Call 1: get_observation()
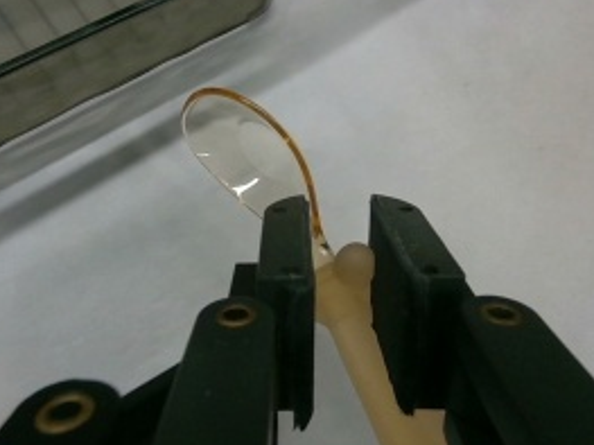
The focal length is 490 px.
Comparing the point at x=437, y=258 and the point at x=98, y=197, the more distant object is the point at x=98, y=197.
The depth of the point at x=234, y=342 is 2.5 in.
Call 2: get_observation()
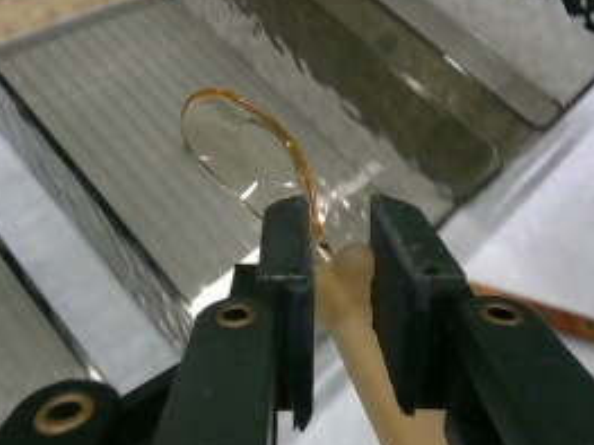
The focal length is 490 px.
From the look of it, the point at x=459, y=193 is 9.8 in from the camera.
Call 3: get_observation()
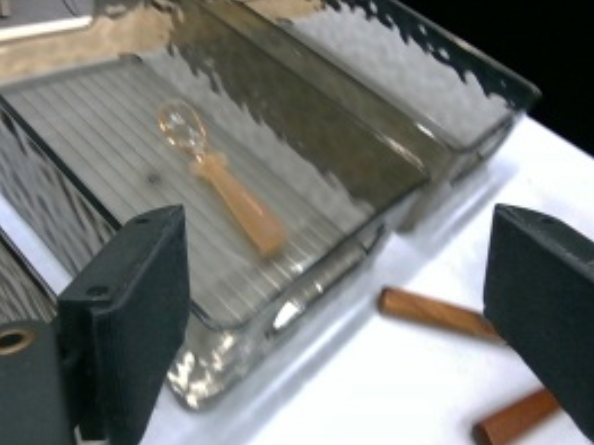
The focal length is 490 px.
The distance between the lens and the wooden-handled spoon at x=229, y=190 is 12.2 in.
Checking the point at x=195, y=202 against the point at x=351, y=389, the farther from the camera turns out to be the point at x=195, y=202.
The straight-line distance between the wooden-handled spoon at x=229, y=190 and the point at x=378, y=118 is 4.1 in.
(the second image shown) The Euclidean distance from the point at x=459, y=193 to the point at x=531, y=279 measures 3.3 in.
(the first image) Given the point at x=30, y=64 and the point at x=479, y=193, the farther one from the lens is the point at x=479, y=193.
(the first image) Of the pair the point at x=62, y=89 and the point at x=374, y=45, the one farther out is the point at x=374, y=45.
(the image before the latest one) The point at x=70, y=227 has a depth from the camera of 9.6 in.
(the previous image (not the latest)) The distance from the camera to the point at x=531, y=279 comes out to 11.4 in.
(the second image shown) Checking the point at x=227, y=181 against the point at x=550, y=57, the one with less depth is the point at x=227, y=181.
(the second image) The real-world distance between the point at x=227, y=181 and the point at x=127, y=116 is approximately 2.8 in.
